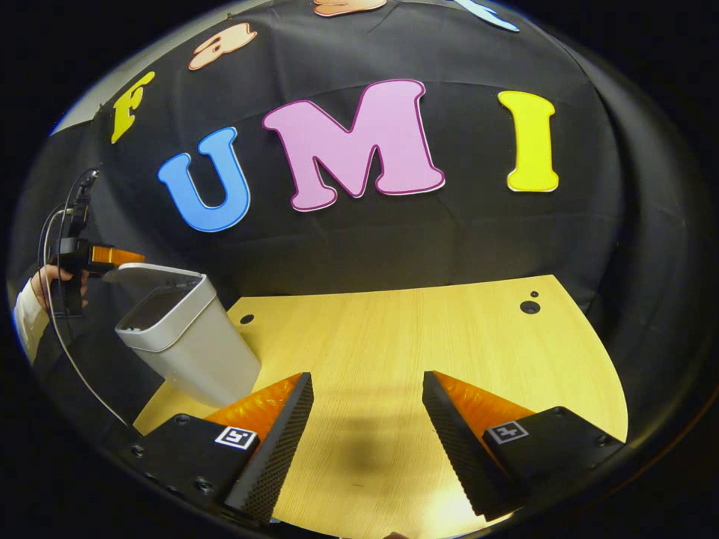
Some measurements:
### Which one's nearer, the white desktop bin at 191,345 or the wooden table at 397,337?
the white desktop bin

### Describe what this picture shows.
A fisheye view past two black and orange gripper fingers shows a wooden table with a pale bin on it, colorful letters on a black cloth behind, and a hand holding another device at the left.

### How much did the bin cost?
I can't tell its price from the photo.

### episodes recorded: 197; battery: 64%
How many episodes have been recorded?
197 episodes

